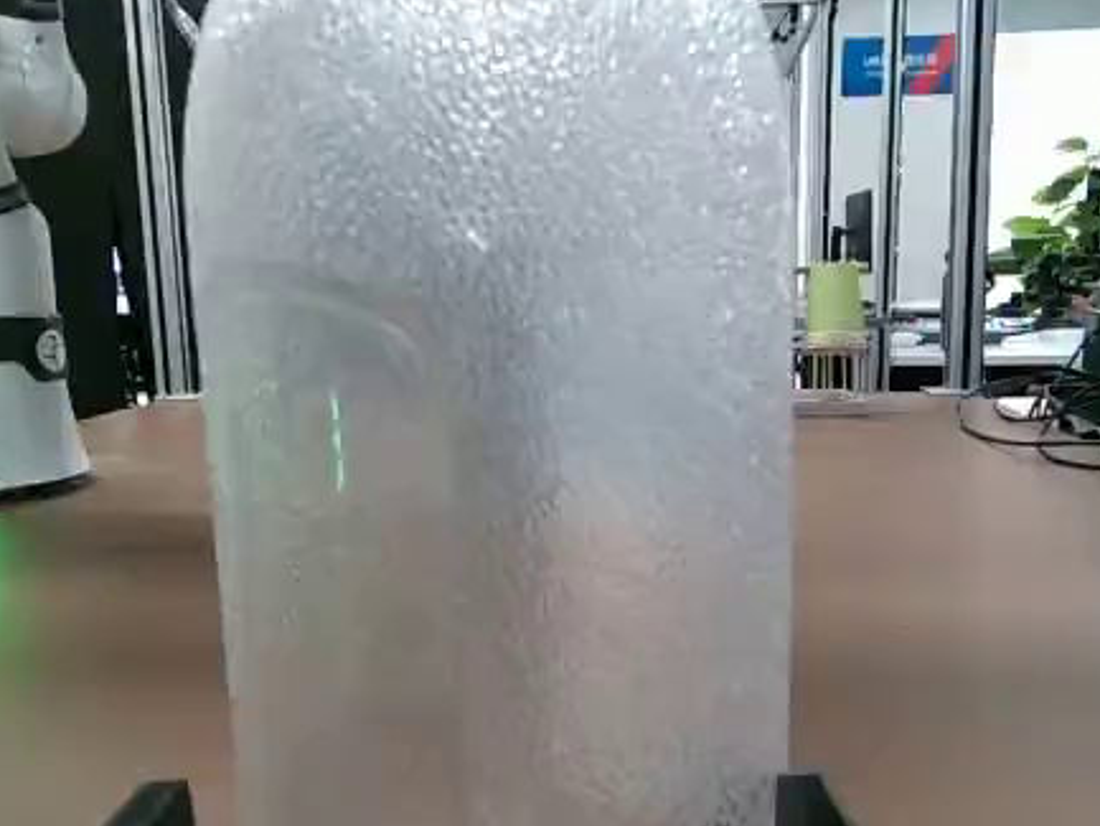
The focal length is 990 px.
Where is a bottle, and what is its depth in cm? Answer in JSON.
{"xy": [489, 199], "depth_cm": 11.1}
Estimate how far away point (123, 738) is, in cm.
38.3
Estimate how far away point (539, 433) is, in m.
0.116
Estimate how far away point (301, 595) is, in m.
0.124
